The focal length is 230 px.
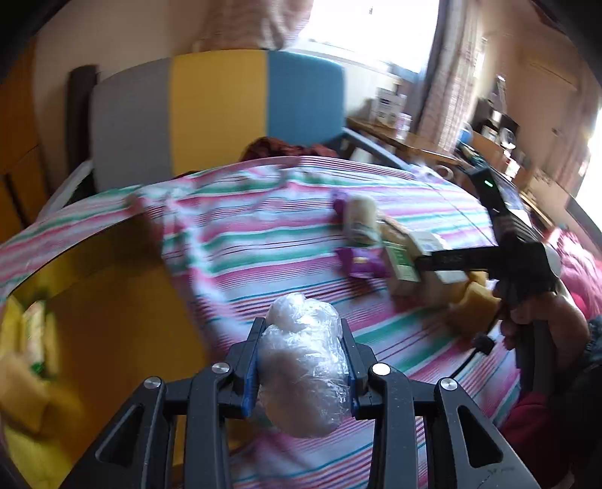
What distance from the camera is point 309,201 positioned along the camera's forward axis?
1.320 ft

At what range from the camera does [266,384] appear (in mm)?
85

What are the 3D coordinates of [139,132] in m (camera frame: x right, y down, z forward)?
(-0.612, -0.501, 0.623)

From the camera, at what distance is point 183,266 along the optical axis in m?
0.251

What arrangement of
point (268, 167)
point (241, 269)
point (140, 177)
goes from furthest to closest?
point (140, 177) > point (268, 167) > point (241, 269)

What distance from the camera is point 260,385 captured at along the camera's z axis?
0.286ft

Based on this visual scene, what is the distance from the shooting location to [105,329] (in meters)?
0.180

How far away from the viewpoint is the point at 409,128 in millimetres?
1329

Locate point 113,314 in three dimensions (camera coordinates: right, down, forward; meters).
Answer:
(-0.209, 0.058, 0.194)

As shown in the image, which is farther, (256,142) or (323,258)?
(256,142)

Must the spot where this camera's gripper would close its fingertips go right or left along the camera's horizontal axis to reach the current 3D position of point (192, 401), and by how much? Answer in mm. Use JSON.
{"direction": "left", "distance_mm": 32}

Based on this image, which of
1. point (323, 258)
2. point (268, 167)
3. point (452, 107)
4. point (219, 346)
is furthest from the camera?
point (452, 107)

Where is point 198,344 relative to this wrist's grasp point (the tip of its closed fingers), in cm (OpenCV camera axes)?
(-9.4, 4.2, 6.4)

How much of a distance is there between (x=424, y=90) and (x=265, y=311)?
5.797ft

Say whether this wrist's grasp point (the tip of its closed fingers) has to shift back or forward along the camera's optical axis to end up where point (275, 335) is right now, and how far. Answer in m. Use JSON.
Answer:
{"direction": "back", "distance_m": 0.037}

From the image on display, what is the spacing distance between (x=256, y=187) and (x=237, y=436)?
1.235 feet

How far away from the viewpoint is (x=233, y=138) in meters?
0.795

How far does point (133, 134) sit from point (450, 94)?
1828 millimetres

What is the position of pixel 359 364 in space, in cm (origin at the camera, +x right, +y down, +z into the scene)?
(2.2, 3.8, 7.8)

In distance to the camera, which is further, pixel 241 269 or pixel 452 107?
pixel 452 107

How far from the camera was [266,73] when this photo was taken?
68.1cm

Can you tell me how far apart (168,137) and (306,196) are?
26.94 inches

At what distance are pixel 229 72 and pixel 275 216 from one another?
0.750 m

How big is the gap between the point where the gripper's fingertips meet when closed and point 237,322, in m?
0.100

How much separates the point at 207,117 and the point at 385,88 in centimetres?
116.1

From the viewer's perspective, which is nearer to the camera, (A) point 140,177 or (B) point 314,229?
(B) point 314,229

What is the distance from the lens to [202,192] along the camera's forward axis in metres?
0.366
